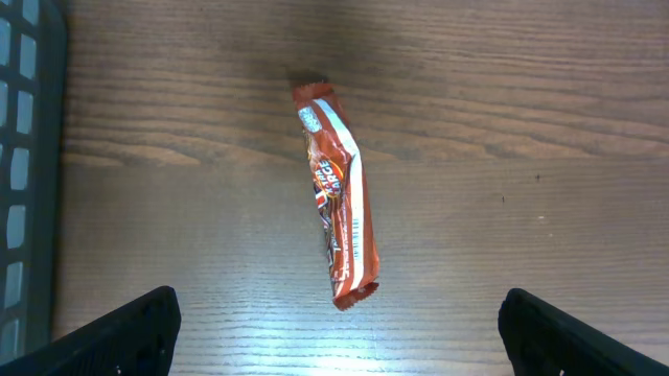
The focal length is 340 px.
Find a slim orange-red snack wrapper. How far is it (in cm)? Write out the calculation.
Position in the image: (332, 151)
Endpoints: (318, 83), (361, 299)
Size in pixels = √((361 − 318)² + (299 − 83)²) = 220 px
True size ≈ 16.8 cm
Depth = focal length × true size ÷ size in pixels = 340 × 16.8 ÷ 220 = 26.0 cm
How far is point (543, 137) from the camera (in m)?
0.30
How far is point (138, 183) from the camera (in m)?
0.27
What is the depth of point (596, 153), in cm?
30.7
